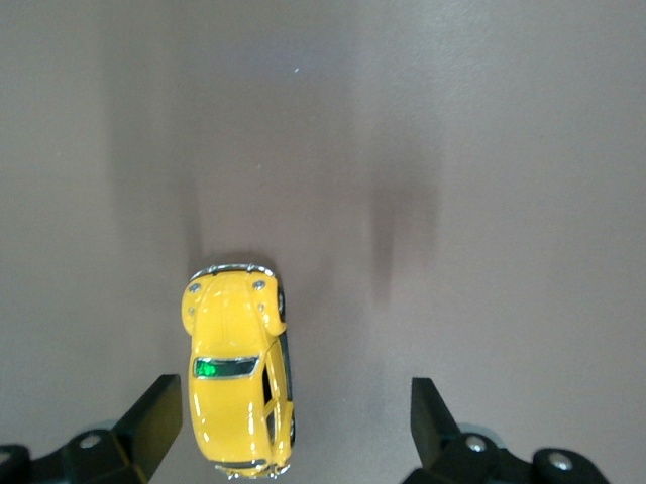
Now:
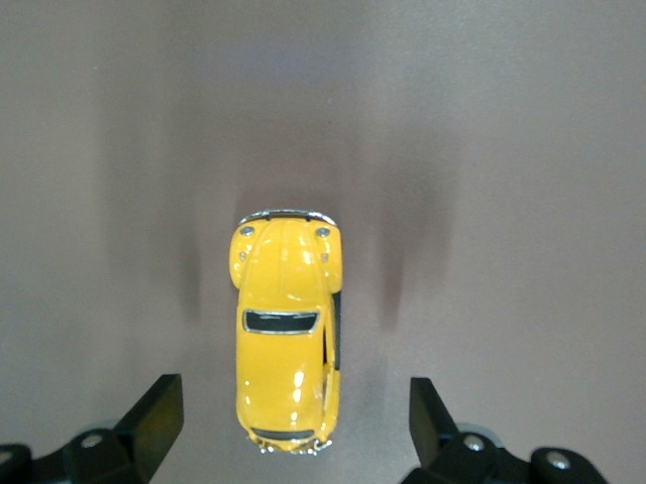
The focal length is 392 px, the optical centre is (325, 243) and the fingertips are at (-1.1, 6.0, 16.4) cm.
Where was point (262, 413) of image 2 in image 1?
[220, 447]
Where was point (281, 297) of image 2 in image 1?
[225, 345]
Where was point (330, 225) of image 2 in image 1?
[267, 276]
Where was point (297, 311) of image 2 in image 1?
[239, 356]
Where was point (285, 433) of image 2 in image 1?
[241, 463]
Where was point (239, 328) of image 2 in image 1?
[191, 374]
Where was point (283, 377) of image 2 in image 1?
[232, 416]
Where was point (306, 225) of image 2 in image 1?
[246, 278]
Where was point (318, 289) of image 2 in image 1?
[257, 336]
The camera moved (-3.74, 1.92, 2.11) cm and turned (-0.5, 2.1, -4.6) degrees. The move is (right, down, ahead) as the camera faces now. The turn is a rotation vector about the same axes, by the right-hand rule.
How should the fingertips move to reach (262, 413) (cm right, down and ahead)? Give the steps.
Match in image 1: (220, 447)
Lens distortion: small
With the camera's turn undone = (220, 447) rotated by (0.5, -2.1, 4.6) degrees = (189, 435)
Shift in x = 189 - 262 = -73 px
Pixels from centre = 189 - 325 = -136 px
Depth = (focal length * move right - pixels from centre * move ahead) / shift = (392 * (-3.74) - (-136) * 2.11) / (-73) = (-1466.08 - (-286.96)) / (-73) = -1179.12 / (-73) = 16.2 cm
Right of the camera = (x - centre x) * depth / focal length = (262 - 325) * 16.2 / 392 = -2.6 cm
Down from the camera = (y - centre y) * depth / focal length = (413 - 243) * 16.2 / 392 = 7.0 cm
Offset = (right, down, depth) - fingertips = (-2.6, 7.0, 16.2) - (-1.1, 6.0, 16.4) = (-1.5, 1.0, -0.2) cm
If I closed now, would that point be between the fingertips? maybe
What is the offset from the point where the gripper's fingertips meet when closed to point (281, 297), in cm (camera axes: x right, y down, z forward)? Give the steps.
Match in image 1: (225, 345)
Lens distortion: small
With the camera's turn undone = (225, 345) rotated by (0.5, -2.1, 4.6) degrees = (202, 333)
Shift in x = 202 - 281 = -79 px
Pixels from centre = 202 - 325 = -123 px
Depth = (focal length * move right - pixels from centre * move ahead) / shift = (392 * (-3.74) - (-123) * 2.11) / (-79) = (-1466.08 - (-259.53)) / (-79) = -1206.55 / (-79) = 15.3 cm
Right of the camera = (x - centre x) * depth / focal length = (281 - 325) * 15.3 / 392 = -1.7 cm
Down from the camera = (y - centre y) * depth / focal length = (297 - 243) * 15.3 / 392 = 2.1 cm
Offset = (right, down, depth) - fingertips = (-1.7, 2.1, 15.3) - (-1.1, 6.0, 16.4) = (-0.6, -3.9, -1.1) cm
If I closed now, would that point be between the fingertips? no
